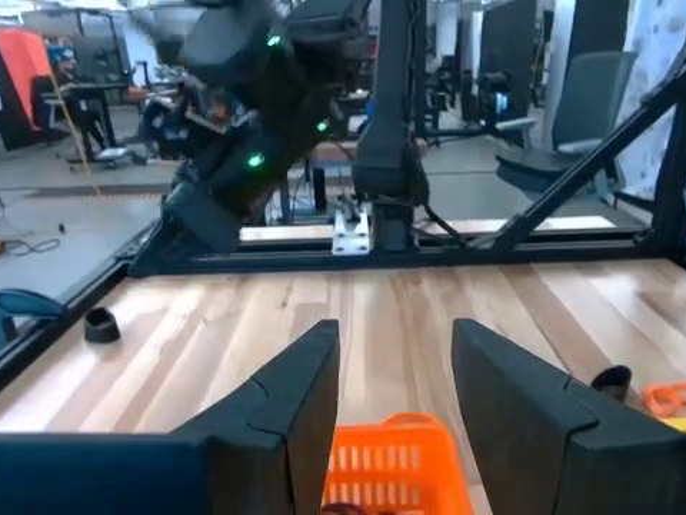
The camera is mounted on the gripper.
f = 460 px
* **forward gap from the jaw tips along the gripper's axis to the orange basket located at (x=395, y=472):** 11.7 centimetres
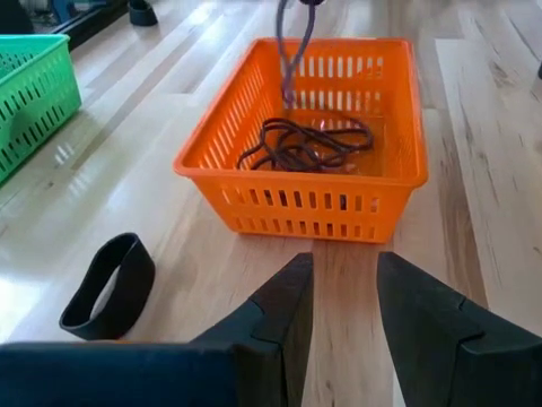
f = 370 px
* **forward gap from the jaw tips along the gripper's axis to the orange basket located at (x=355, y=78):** 18.7 centimetres
